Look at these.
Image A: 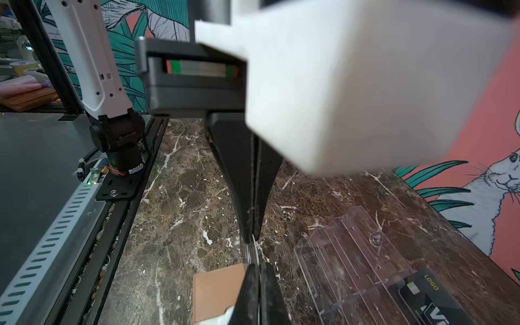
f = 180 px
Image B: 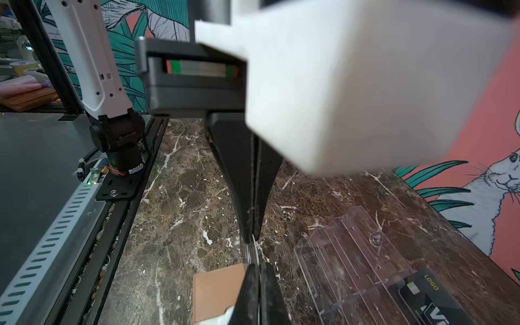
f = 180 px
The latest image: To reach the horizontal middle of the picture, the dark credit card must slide left.
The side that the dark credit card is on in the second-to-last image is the right.
